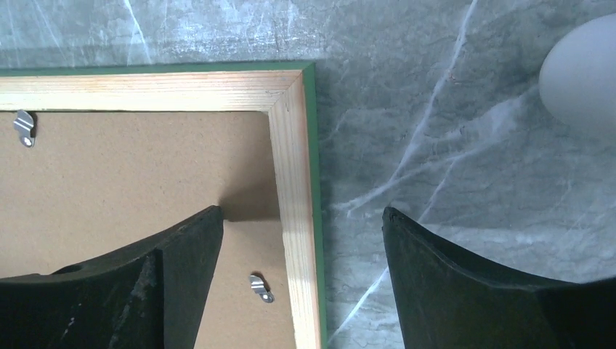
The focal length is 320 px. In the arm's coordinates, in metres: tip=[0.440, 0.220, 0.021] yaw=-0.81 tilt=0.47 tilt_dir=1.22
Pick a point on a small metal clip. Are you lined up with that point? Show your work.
Small metal clip: at (257, 283)
Where the gripper would land: (301, 212)
Offset right in the picture: about -0.026 m
Offset up in the picture: about -0.048 m
Picture right, in the arm's axes = (cos(yaw), sin(yaw)) = (cos(-0.81), sin(-0.81)) = (0.689, -0.724)
Picture up, in the arm's axes = (-sin(yaw), cos(yaw)) = (0.724, 0.689)
Move = offset right * picture right + offset up * picture up = -0.026 * (0.689, -0.724) + (-0.048) * (0.724, 0.689) = (-0.053, -0.014) m
New position = tip + move = (0.440, 0.220) + (-0.053, -0.014) = (0.387, 0.206) m
Distance to move = sqrt((-0.053)^2 + (-0.014)^2) = 0.055 m
Lined up (within 0.02 m)? 0.055 >= 0.02, so no
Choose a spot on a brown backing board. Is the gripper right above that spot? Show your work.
Brown backing board: at (120, 171)
Where the gripper would land: (301, 212)
Offset right in the picture: about -0.092 m
Offset up in the picture: about 0.015 m
Picture right, in the arm's axes = (cos(yaw), sin(yaw)) = (cos(-0.81), sin(-0.81)) = (0.689, -0.724)
Picture up, in the arm's axes = (-sin(yaw), cos(yaw)) = (0.724, 0.689)
Move = offset right * picture right + offset up * picture up = -0.092 * (0.689, -0.724) + 0.015 * (0.724, 0.689) = (-0.053, 0.077) m
New position = tip + move = (0.440, 0.220) + (-0.053, 0.077) = (0.387, 0.297) m
Distance to move = sqrt((-0.053)^2 + 0.077^2) = 0.093 m
Lined up (within 0.02 m)? 0.093 >= 0.02, so no
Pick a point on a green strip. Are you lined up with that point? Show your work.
Green strip: at (309, 70)
Where the gripper would land: (301, 212)
Offset right in the picture: about 0.004 m
Offset up in the picture: about 0.065 m
Picture right, in the arm's axes = (cos(yaw), sin(yaw)) = (cos(-0.81), sin(-0.81)) = (0.689, -0.724)
Picture up, in the arm's axes = (-sin(yaw), cos(yaw)) = (0.724, 0.689)
Move = offset right * picture right + offset up * picture up = 0.004 * (0.689, -0.724) + 0.065 * (0.724, 0.689) = (0.050, 0.042) m
New position = tip + move = (0.440, 0.220) + (0.050, 0.042) = (0.490, 0.262) m
Distance to move = sqrt(0.050^2 + 0.042^2) = 0.065 m
Lined up (within 0.02 m)? 0.065 >= 0.02, so no
